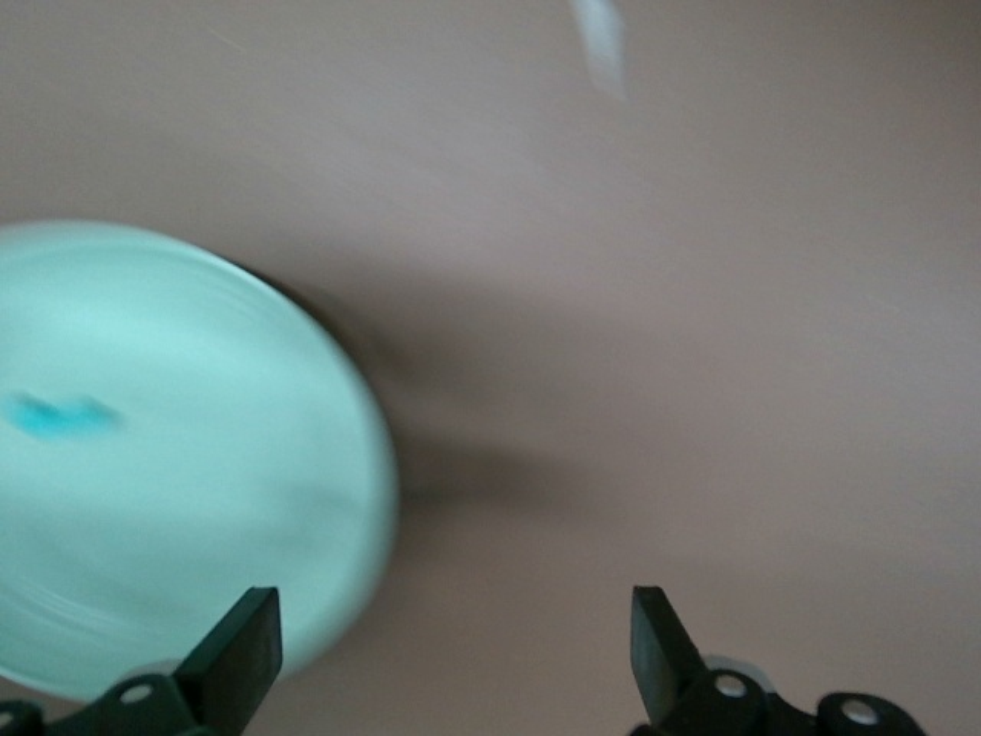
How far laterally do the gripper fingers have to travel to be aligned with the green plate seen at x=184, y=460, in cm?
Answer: left by 12.2
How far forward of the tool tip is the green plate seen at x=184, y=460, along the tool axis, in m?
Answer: 0.089
